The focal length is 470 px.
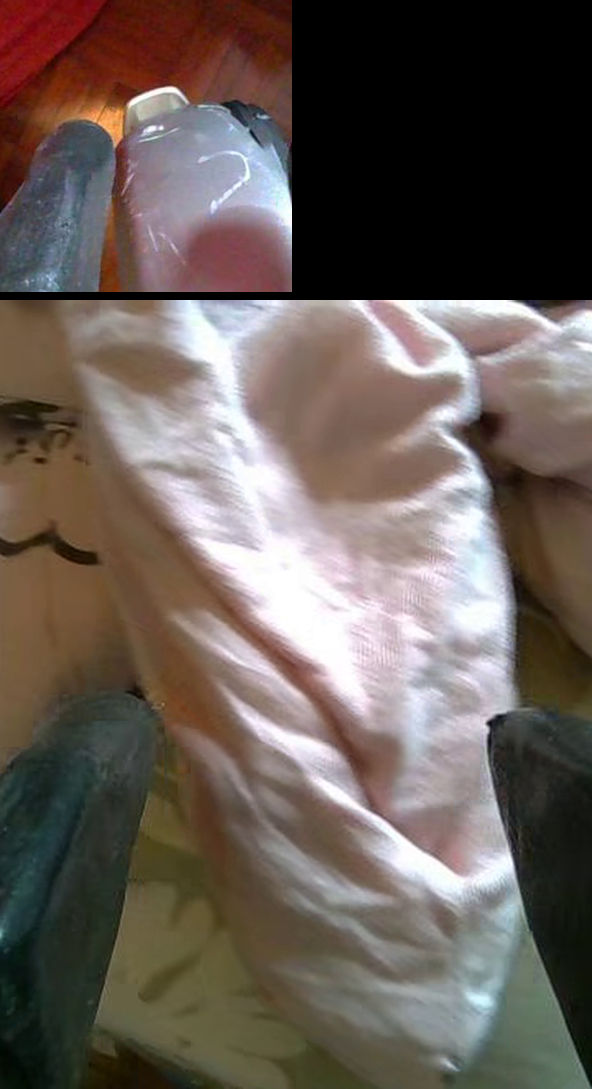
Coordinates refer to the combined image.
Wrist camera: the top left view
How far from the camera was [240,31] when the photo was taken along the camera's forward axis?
1.798ft

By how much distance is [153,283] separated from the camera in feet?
0.40

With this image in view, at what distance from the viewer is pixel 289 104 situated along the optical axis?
21.79 inches

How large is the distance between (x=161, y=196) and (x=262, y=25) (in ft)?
1.52

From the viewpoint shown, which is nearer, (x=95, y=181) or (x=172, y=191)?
(x=95, y=181)

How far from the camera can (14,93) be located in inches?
21.58

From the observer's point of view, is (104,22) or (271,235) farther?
(104,22)

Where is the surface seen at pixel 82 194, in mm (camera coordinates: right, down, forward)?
(-10, 7, 73)

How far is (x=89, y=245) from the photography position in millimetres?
73

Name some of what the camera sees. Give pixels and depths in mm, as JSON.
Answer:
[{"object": "translucent bottle", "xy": [201, 229], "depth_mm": 117}]

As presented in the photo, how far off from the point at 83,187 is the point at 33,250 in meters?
0.01

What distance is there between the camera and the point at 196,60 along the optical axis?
55.4cm

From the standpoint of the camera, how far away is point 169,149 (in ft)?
0.50

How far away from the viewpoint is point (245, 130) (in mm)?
154

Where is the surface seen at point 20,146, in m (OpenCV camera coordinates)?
(-0.154, 0.000, 0.575)

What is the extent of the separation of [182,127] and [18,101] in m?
0.44

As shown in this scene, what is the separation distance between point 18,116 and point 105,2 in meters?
0.17

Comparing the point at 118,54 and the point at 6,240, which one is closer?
the point at 6,240
